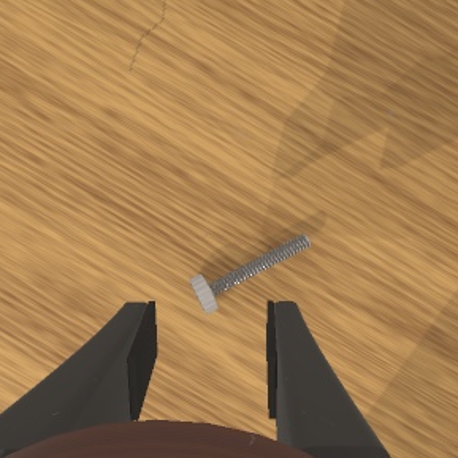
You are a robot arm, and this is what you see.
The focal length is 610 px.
Is pixel (209, 203) less than 0.04 metres from the gripper's fingertips? True or false?
false

The bolt within 0.02 metres of the fingers' ends? True or false?
false

Give me the in-plane correction for aiming the gripper at pixel (2, 244). Use a full sentence.
In the plane perpendicular to the gripper's axis, the tool must move to align with pixel (2, 244) by 0.068 metres to the left and 0.003 metres up.

What is the remaining forward travel for the fingers to reach pixel (2, 244)? Use a full sentence.
Moving straight along its axis, the tool tip reaches the level of pixel (2, 244) after 0.048 metres.

